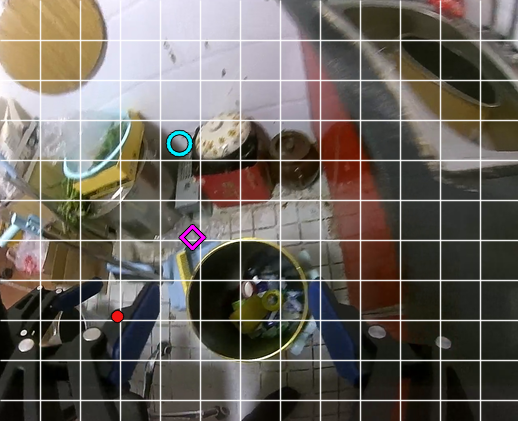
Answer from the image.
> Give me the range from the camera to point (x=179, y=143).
Approx. 108.1 centimetres
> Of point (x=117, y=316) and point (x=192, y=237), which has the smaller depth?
Point (x=117, y=316)
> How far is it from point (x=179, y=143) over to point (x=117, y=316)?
Approx. 110.4 centimetres
